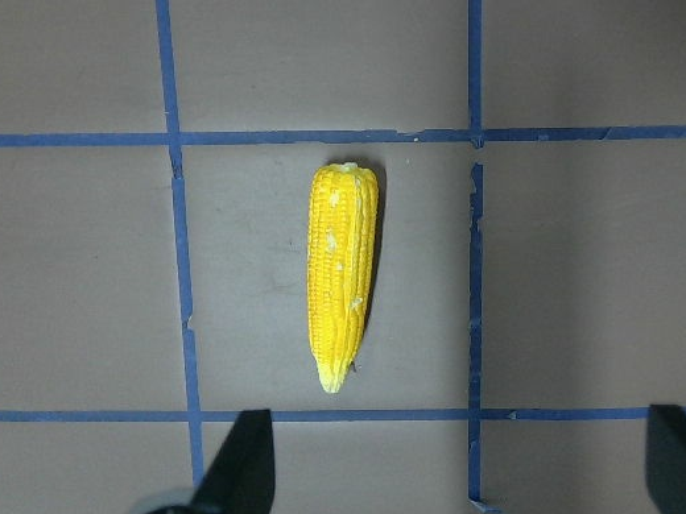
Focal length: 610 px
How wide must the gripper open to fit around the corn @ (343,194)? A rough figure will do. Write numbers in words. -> five centimetres
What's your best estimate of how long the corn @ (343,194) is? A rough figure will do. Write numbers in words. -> eighteen centimetres
